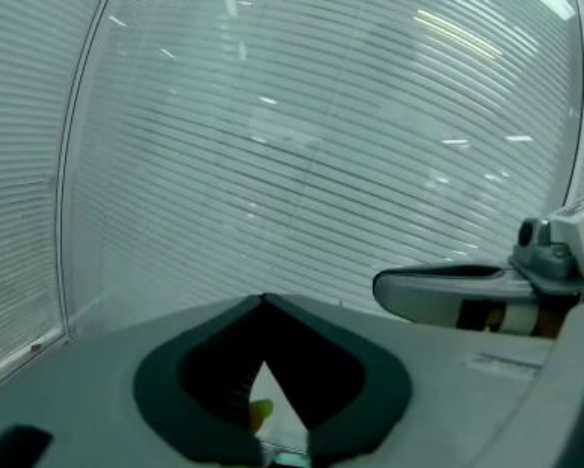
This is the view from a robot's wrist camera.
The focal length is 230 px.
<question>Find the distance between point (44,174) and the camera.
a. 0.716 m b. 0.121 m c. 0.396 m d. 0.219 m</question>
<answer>c. 0.396 m</answer>
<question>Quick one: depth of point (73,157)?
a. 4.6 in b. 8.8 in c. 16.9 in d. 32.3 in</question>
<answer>c. 16.9 in</answer>
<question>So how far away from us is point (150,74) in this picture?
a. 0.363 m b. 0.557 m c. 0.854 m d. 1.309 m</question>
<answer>a. 0.363 m</answer>
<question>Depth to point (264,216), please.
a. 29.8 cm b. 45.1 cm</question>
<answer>b. 45.1 cm</answer>
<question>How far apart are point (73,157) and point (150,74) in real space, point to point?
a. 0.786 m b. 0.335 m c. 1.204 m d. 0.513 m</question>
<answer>b. 0.335 m</answer>
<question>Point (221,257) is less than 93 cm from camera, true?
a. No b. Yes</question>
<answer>b. Yes</answer>
